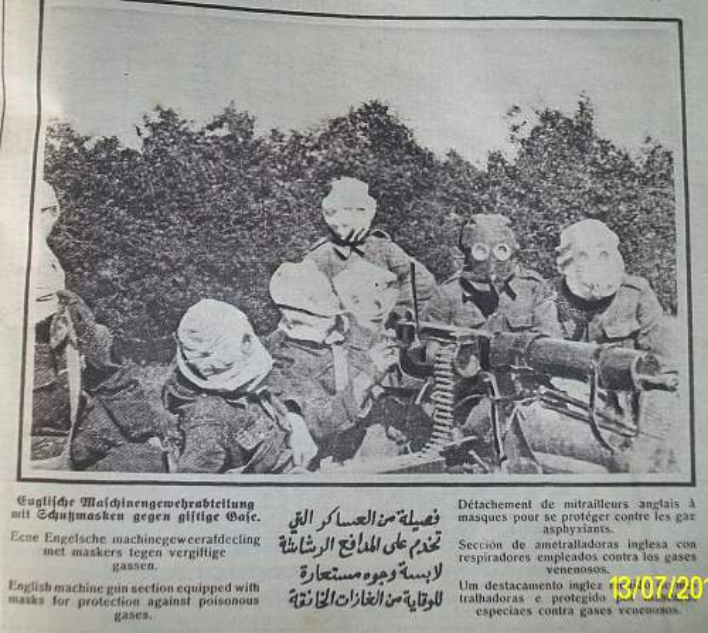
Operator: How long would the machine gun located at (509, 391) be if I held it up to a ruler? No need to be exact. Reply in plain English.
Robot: From one end to the other, the machine gun located at (509, 391) is roughly 3ft.
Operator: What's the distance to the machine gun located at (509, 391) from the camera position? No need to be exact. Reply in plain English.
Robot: The machine gun located at (509, 391) appears at a camera distance of 11ft.
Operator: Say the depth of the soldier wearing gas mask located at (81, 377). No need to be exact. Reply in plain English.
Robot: Along the camera's viewing axis, the soldier wearing gas mask located at (81, 377) is 11ft out.
